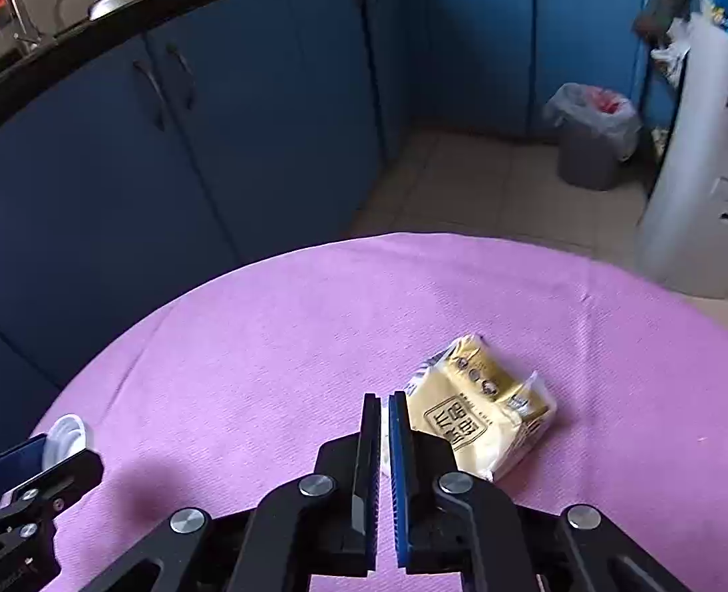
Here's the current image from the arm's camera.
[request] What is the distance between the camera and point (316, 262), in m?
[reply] approx. 0.268 meters
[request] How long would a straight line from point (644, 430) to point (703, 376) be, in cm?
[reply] approx. 5.4 centimeters
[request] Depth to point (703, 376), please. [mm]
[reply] approx. 164 millimeters
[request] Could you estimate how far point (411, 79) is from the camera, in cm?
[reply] approx. 137.2 centimeters
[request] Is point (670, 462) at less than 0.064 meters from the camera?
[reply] nope
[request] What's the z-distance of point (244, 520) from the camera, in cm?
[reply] approx. 7.2 centimeters
